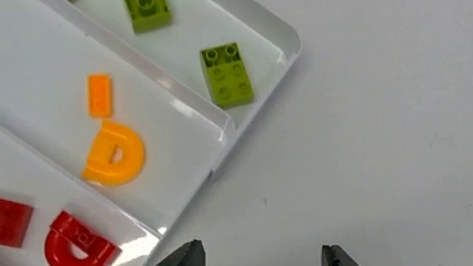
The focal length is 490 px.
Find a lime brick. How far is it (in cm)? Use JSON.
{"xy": [147, 6], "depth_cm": 38.6}
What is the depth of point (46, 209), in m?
0.367
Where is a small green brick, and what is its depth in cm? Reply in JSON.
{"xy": [230, 90], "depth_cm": 39.1}
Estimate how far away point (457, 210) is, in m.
0.439
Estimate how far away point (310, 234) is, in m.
0.408
